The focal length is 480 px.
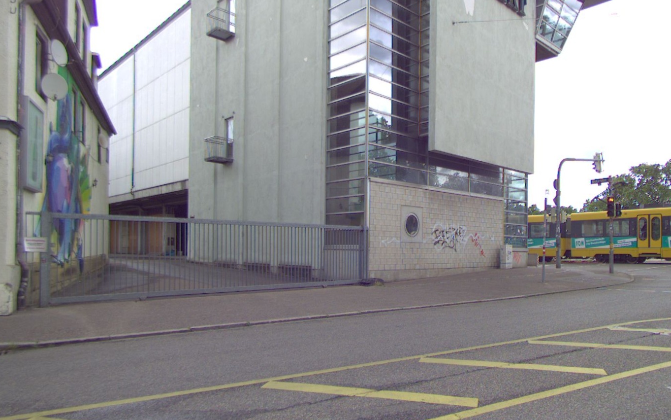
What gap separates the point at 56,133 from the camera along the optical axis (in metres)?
14.5

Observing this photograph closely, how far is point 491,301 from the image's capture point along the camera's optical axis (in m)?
11.5

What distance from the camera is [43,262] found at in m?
10.9

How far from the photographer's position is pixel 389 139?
20.2 m

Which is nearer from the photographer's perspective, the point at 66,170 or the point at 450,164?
the point at 66,170

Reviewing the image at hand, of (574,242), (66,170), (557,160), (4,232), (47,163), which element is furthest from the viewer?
(574,242)

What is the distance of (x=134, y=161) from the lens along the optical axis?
39328mm

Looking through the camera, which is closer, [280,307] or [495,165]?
[280,307]

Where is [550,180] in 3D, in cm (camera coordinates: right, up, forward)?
(1167, 156, 2567)

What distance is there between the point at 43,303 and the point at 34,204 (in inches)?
106

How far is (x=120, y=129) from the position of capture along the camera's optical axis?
42.2m

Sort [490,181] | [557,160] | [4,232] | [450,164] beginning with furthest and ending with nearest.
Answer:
[557,160]
[490,181]
[450,164]
[4,232]

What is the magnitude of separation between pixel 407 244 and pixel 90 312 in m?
12.0

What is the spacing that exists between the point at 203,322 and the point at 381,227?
10.0m

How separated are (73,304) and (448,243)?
47.7 feet

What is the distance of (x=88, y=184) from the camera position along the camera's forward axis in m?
19.9

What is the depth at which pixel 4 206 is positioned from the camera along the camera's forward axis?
1011 cm

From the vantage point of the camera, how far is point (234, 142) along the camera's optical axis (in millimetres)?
24660

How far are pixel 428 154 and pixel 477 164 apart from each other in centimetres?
361

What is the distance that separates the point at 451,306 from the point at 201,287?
6.65m

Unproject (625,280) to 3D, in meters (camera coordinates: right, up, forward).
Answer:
(10.04, -2.32, 16.02)

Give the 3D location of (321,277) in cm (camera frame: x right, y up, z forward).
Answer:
(-42, -213, 1587)

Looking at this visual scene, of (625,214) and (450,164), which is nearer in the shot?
(450,164)
